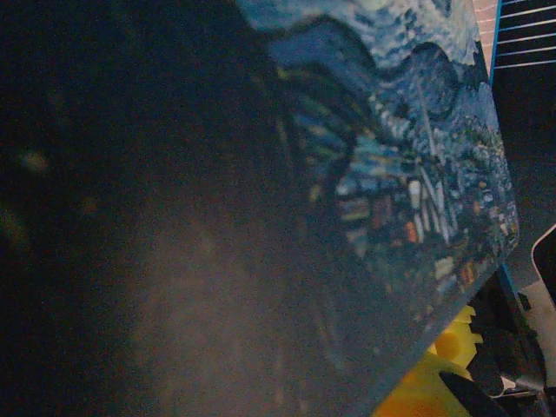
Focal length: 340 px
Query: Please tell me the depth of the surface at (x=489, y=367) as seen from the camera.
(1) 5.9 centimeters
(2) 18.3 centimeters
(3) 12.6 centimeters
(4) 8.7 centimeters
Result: (3)
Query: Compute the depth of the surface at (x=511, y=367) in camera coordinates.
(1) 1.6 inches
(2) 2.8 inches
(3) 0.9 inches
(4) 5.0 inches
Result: (4)
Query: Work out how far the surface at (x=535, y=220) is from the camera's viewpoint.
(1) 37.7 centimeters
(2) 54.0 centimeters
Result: (2)
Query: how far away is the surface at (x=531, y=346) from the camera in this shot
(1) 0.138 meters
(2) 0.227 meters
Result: (1)
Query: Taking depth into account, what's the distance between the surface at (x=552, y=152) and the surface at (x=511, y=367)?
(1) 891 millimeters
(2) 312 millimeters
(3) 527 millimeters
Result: (3)
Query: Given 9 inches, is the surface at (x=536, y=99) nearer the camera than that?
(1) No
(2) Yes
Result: (1)
